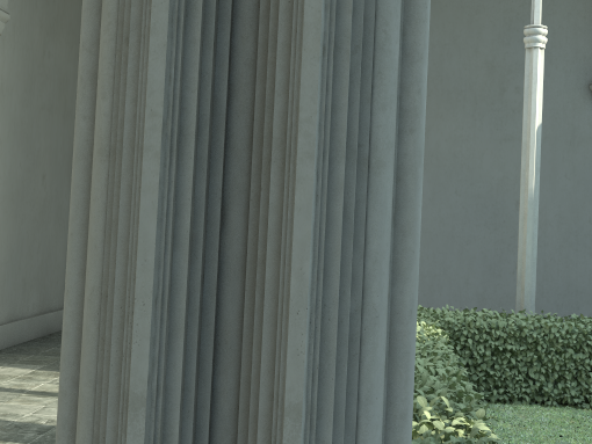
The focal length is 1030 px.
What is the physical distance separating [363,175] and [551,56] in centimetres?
1327

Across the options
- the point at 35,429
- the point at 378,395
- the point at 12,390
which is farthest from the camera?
the point at 12,390

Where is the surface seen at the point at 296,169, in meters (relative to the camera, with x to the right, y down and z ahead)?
(0.00, -0.14, 2.70)

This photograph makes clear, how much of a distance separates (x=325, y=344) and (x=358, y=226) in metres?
0.34

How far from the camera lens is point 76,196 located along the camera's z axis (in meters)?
3.06

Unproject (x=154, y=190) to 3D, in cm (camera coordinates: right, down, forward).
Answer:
(-37, -8, 274)

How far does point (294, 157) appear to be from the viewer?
2.73 metres

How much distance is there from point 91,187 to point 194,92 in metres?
0.48

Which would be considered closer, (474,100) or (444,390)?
(444,390)

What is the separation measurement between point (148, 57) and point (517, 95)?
13.3m

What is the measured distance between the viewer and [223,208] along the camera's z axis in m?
2.93

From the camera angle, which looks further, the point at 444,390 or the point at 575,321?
the point at 575,321

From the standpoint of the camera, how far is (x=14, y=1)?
12812 millimetres

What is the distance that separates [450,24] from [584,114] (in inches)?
94.7

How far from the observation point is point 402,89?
2.97 meters

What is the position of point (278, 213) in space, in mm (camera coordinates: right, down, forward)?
(-48, -23, 2780)

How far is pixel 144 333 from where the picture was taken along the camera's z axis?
8.97 feet

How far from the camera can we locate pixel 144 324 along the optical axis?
2735mm

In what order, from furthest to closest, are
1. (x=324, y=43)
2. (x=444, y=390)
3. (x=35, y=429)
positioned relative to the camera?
1. (x=35, y=429)
2. (x=444, y=390)
3. (x=324, y=43)

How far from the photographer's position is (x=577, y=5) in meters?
15.4

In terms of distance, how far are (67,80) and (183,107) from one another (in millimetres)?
12815

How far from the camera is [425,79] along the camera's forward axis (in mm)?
2990
